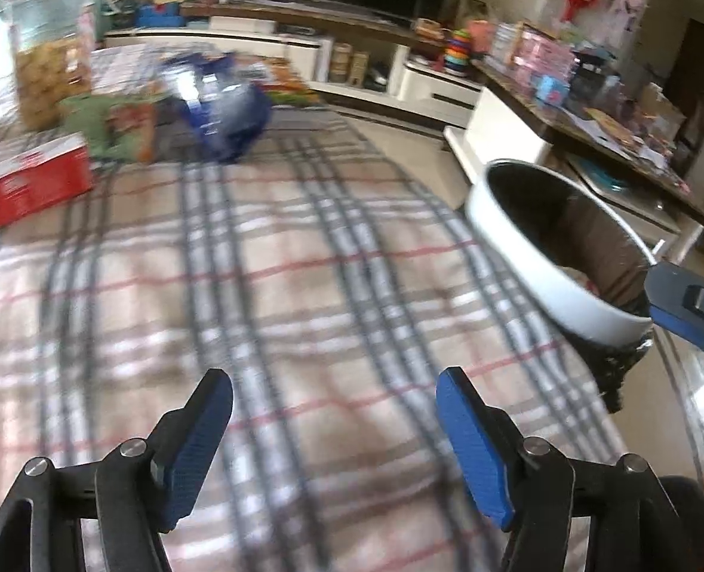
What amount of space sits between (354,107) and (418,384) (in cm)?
167.2

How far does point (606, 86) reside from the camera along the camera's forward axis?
3.603 ft

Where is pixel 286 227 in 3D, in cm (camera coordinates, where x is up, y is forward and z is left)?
(3.3, 20.5, 3.7)

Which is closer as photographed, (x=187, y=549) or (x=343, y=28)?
(x=187, y=549)

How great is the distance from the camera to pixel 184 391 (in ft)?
0.441

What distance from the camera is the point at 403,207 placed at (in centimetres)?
24.0

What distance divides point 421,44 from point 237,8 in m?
0.858

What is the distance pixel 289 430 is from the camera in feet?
0.434

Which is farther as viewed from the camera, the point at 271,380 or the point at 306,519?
the point at 271,380

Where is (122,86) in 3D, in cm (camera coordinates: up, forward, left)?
(23.8, 32.5, 27.1)

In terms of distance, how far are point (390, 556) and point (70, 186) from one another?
26.9cm

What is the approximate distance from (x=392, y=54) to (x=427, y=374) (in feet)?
5.878

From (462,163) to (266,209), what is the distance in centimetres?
122.4

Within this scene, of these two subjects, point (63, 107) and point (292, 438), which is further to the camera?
point (63, 107)

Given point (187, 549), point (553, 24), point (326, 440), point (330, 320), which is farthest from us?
point (553, 24)

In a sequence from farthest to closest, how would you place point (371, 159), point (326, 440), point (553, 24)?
1. point (553, 24)
2. point (371, 159)
3. point (326, 440)

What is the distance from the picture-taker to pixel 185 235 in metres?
0.189

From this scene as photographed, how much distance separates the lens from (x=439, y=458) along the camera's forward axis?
0.139m

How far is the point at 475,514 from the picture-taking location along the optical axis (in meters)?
0.126

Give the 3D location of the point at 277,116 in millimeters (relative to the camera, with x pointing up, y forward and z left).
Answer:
(142, 279, 61)

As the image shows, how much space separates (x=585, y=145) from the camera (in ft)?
2.704

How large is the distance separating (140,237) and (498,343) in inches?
8.18

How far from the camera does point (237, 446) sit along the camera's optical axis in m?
0.125
